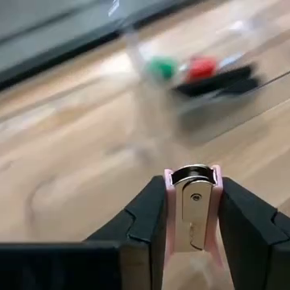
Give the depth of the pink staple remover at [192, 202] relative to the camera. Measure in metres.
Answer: Around 0.095 m.
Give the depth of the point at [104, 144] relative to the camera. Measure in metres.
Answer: Around 0.331 m.
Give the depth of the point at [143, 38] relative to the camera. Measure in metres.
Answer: Around 0.404 m.
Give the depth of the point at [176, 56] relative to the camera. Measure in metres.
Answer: Around 0.381 m.
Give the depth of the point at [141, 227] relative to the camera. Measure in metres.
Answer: Around 0.065 m.
